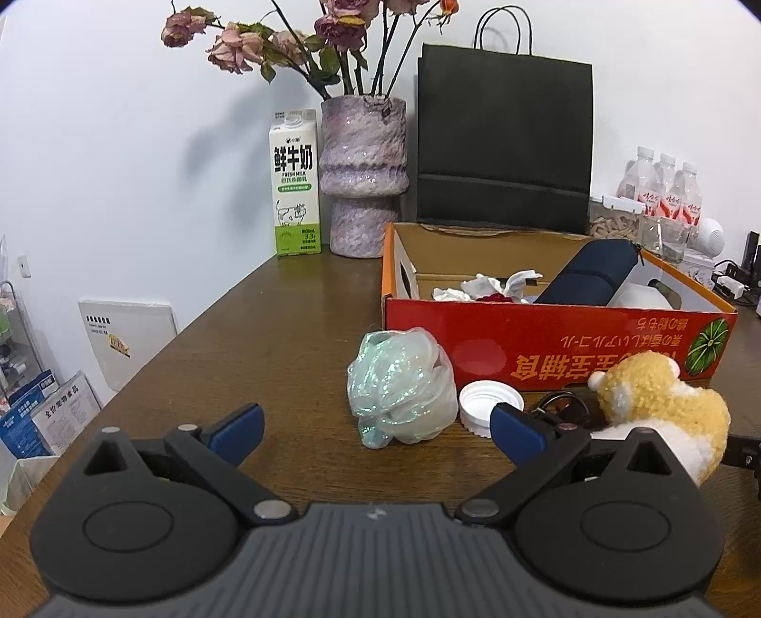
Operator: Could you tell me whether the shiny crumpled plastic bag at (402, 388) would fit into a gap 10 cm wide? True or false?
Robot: True
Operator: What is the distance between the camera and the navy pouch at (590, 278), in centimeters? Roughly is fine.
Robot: That's 28 cm.
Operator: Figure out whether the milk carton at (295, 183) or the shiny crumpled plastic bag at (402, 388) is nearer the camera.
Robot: The shiny crumpled plastic bag is nearer.
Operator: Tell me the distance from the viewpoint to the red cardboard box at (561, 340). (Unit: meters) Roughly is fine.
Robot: About 0.22 m from the camera.
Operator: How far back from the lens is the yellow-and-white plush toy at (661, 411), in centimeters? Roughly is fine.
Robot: Roughly 14 cm.
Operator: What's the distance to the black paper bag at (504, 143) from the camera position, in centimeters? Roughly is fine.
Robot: Maybe 43 cm.
